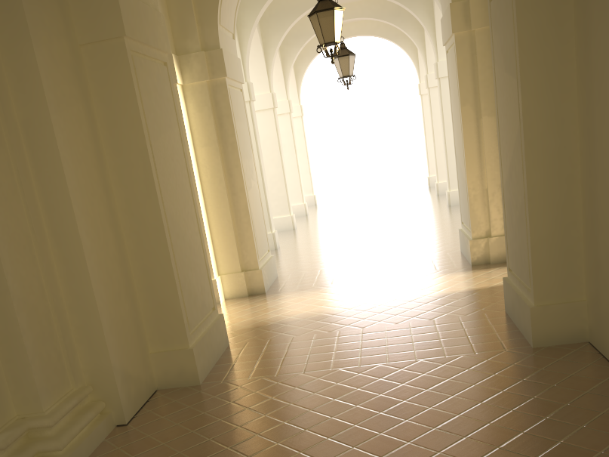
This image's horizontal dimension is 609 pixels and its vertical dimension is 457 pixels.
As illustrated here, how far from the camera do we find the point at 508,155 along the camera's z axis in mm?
7272

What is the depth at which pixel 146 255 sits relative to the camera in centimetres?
696

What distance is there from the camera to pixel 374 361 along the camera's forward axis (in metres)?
6.94

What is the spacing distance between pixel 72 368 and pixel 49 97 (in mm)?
2386

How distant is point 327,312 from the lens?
9411mm

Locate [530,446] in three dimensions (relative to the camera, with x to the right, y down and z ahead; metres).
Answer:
(1.61, 1.54, 4.56)

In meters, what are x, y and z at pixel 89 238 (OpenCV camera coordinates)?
(-1.99, 0.09, 6.13)

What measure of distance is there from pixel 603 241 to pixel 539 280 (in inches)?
33.4

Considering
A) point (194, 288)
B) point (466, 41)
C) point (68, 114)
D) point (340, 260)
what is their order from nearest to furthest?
1. point (68, 114)
2. point (194, 288)
3. point (466, 41)
4. point (340, 260)

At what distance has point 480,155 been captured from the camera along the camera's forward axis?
1088cm

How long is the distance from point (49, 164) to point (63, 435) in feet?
7.72

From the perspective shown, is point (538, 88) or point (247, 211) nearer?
point (538, 88)

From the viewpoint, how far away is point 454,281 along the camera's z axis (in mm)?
10112

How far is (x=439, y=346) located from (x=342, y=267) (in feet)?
19.0

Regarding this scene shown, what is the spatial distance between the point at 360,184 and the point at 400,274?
83.4 ft

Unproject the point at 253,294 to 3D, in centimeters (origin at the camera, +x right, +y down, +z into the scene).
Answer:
(-90, 115, 1149)

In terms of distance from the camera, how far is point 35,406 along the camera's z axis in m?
5.39

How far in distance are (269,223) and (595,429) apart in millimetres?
12482

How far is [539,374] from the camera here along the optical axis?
5889mm

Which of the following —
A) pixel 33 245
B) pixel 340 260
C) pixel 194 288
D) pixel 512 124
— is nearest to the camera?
pixel 33 245

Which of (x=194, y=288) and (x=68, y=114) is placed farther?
(x=194, y=288)

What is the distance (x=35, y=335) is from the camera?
550 cm

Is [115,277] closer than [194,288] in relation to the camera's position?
Yes
